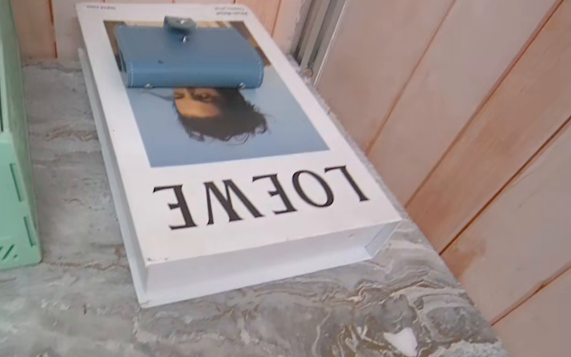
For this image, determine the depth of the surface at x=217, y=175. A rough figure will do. Roughly 0.27 m from the viewpoint.
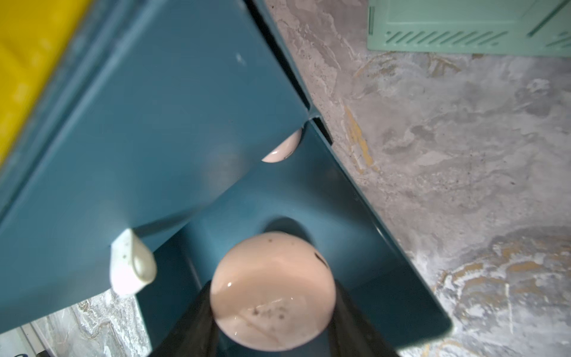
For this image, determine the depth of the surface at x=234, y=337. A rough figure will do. Roughly 0.08 m from the viewpoint.
